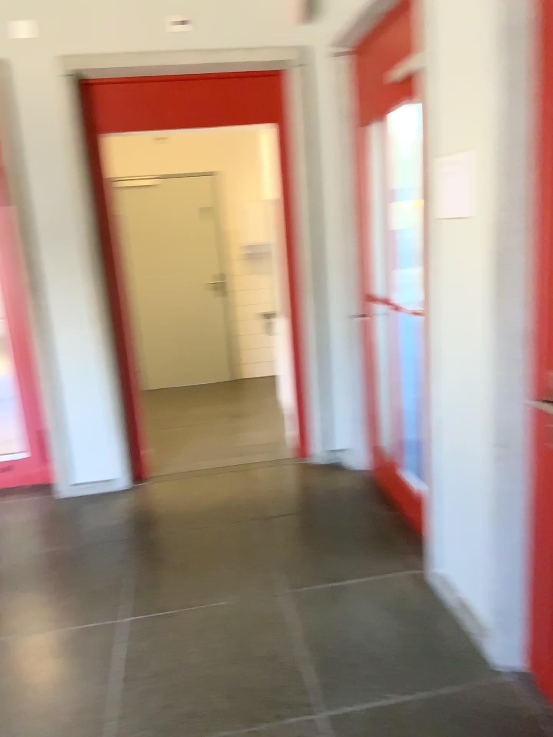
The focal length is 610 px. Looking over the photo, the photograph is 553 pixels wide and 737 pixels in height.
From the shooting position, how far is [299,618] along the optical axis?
7.89 ft

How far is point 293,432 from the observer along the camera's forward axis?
13.5 ft

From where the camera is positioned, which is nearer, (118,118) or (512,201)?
(512,201)

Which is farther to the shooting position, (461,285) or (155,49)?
(155,49)

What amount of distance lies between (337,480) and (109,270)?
6.03ft

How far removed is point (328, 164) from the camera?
3.57 m

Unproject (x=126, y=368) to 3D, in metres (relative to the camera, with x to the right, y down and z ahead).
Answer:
(-0.90, 0.05, 3.74)

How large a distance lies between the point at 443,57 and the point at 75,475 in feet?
9.88

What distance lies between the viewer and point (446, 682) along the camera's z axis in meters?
2.04

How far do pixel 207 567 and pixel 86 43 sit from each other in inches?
110

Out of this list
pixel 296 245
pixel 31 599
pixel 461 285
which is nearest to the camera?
pixel 461 285

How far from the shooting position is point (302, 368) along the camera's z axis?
153 inches

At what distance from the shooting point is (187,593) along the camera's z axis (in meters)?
2.64

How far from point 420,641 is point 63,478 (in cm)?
241

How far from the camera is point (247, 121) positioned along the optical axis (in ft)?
11.7

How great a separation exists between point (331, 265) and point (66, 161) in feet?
5.28

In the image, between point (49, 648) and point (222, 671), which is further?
point (49, 648)

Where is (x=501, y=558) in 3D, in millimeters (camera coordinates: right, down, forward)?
(738, 647, 2004)

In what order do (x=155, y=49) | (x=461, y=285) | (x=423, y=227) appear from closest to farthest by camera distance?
(x=461, y=285) < (x=423, y=227) < (x=155, y=49)

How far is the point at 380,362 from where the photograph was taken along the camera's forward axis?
11.3 ft

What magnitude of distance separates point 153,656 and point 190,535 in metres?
0.90

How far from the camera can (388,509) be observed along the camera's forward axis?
3256 millimetres

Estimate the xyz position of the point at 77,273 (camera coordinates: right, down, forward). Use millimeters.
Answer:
(-1133, -499, 3520)
